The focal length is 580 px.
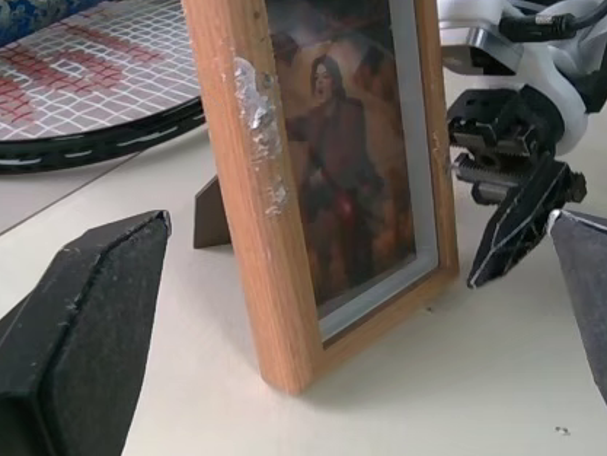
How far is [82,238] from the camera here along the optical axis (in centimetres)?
8.5

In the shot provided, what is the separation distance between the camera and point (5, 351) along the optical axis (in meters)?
0.06

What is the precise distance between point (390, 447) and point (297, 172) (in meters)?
0.11

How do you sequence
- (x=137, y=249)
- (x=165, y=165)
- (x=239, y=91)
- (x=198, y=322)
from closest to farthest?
(x=137, y=249) → (x=239, y=91) → (x=198, y=322) → (x=165, y=165)

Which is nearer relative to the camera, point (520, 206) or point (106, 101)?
point (520, 206)

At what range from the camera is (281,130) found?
20.2 cm

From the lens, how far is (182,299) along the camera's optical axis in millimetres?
265

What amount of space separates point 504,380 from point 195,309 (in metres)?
0.14

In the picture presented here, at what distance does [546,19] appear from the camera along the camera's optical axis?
0.865 feet

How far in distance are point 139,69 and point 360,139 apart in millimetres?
259

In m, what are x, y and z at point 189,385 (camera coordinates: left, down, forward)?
(0.045, 0.062, 0.231)

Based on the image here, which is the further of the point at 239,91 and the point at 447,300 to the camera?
the point at 447,300

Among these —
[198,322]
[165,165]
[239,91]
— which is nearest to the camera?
[239,91]

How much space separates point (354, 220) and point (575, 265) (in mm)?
150

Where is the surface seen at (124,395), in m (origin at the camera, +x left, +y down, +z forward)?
(0.026, 0.024, 0.084)

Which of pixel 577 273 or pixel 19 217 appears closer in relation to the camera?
pixel 577 273

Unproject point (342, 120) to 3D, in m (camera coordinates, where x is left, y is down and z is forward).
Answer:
(-0.016, -0.044, 0.230)

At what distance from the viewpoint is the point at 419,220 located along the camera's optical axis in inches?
10.60

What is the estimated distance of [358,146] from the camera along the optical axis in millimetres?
238

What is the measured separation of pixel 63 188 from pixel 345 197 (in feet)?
0.55

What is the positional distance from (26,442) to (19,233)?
0.25 m

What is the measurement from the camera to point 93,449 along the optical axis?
73mm

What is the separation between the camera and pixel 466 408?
236 millimetres
